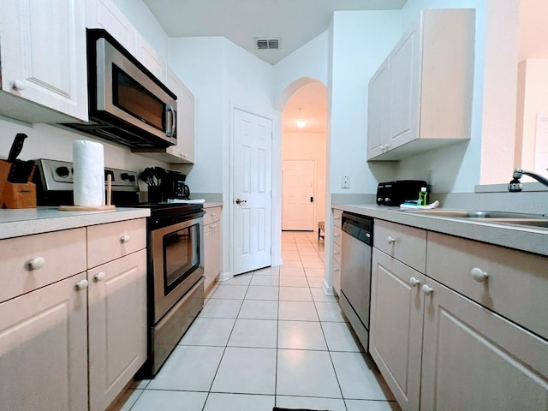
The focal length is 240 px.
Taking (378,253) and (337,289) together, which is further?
(337,289)

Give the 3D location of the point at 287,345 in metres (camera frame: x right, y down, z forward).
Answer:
(0.09, 0.92, 1.55)

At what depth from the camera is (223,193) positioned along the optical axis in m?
2.76

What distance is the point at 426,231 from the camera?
852mm

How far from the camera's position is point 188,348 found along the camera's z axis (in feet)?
4.99

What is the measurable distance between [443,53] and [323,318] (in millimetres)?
2009

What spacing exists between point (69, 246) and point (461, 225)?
1201mm

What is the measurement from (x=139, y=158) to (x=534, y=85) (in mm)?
4129

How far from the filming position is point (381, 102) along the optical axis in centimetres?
198

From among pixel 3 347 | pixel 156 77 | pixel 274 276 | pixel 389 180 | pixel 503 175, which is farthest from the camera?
pixel 274 276

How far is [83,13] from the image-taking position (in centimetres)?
120

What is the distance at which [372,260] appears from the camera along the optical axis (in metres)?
1.32

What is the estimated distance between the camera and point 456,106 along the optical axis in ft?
4.80

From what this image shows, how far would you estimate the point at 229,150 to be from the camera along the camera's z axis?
2.80 m

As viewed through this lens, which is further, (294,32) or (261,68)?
(261,68)

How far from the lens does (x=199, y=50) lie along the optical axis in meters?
2.71

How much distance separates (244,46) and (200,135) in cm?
121

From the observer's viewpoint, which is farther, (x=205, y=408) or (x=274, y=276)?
(x=274, y=276)

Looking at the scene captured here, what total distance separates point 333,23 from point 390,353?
9.08ft

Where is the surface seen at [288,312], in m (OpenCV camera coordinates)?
(0.12, 0.90, 2.01)

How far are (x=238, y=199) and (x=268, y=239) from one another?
76 centimetres

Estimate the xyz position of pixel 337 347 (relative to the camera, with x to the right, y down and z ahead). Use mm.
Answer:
(418, 929, 1552)

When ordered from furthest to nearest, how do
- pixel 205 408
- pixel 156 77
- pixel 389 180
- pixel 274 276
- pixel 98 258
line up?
pixel 274 276 → pixel 389 180 → pixel 156 77 → pixel 205 408 → pixel 98 258
